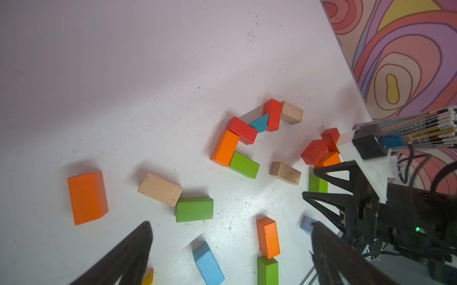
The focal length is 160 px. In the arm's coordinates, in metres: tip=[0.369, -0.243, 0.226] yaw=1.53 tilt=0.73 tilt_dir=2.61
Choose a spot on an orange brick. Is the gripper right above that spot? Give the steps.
Orange brick: pixel (88, 195)
Spot straight below the gripper: (184, 189)
Error right in the image ≈ -0.128 m
Error up in the image ≈ 0.002 m
Image right, in the arm's axes = (cos(yaw), sin(yaw)) = (cos(1.53), sin(1.53)) = (0.041, 0.999)
Image up, in the arm's axes = (-sin(yaw), cos(yaw)) = (-0.999, 0.041)
Move = error right · image right + error up · image up = -0.128 · (0.041, 0.999) + 0.002 · (-0.999, 0.041) = (-0.007, -0.128) m
New position = tip + move = (0.369, -0.243) + (-0.007, -0.128) = (0.362, -0.371) m
Distance to move = √((-0.007)² + (-0.128)²) = 0.128 m
Lined up (within 0.02 m)? 0.128 ≥ 0.02, so no
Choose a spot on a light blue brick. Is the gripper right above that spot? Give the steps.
Light blue brick: pixel (207, 263)
Spot straight below the gripper: (184, 189)
Error right in the image ≈ 0.037 m
Error up in the image ≈ -0.110 m
Image right, in the arm's axes = (cos(yaw), sin(yaw)) = (cos(1.53), sin(1.53)) = (0.041, 0.999)
Image up, in the arm's axes = (-sin(yaw), cos(yaw)) = (-0.999, 0.041)
Move = error right · image right + error up · image up = 0.037 · (0.041, 0.999) + (-0.110) · (-0.999, 0.041) = (0.111, 0.032) m
New position = tip + move = (0.369, -0.243) + (0.111, 0.032) = (0.480, -0.211) m
Distance to move = √(0.111² + 0.032²) = 0.116 m
Lined up (within 0.02 m)? 0.116 ≥ 0.02, so no
